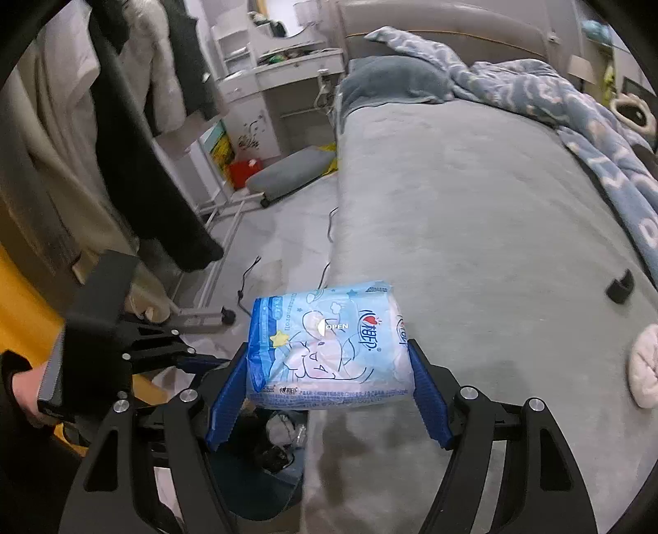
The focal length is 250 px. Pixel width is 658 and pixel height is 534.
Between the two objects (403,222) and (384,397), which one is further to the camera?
(403,222)

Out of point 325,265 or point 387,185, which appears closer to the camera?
point 387,185

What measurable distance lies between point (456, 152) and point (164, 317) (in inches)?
26.11

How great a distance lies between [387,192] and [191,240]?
15.81 inches

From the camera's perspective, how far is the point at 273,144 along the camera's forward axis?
1368mm

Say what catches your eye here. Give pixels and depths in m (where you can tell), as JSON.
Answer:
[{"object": "blue patterned quilt", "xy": [584, 123]}, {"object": "rack", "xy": [200, 312], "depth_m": 0.737}, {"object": "black clip", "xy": [621, 286]}, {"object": "light blue plastic tissue pack", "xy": [329, 349], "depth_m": 0.104}, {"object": "grey bed", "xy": [473, 214], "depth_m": 0.236}]

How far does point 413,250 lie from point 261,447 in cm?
53.7

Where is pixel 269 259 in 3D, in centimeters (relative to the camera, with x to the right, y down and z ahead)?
(-22.2, -6.4, 92.8)

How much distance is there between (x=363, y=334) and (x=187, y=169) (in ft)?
4.156

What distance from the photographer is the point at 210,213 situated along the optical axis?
1.204 m

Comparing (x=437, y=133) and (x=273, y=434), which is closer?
(x=437, y=133)

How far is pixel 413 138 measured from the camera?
1.320 feet

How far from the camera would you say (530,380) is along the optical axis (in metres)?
0.119

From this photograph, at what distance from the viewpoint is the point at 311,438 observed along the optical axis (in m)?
0.163

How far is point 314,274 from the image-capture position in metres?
0.832

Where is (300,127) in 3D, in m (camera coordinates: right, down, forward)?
(-0.195, -1.026, 1.506)

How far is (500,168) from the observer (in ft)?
0.959

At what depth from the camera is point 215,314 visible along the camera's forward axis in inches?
28.54
